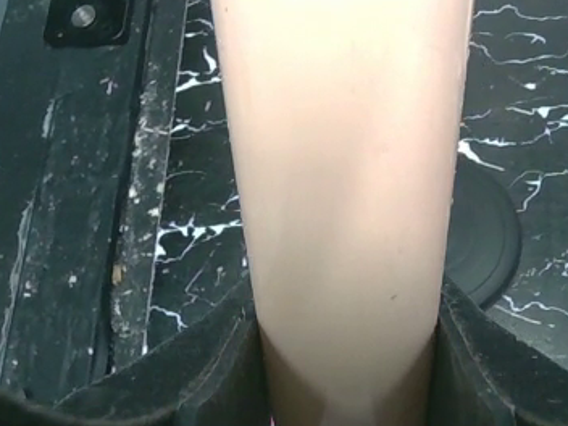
Is distance camera to point <121, 58> smaller than 22 cm? (Y/N)

N

In three-dimensional space, how far apart are point <546, 284> and point <121, 58>?

35.6 cm

Which of the two, point <171, 29> or point <454, 44>, is further from the camera?

point <171, 29>

What's the distance from my viewpoint to point <163, 302>?

42.9 cm

Report the depth value at point <52, 4>.

53.6 cm

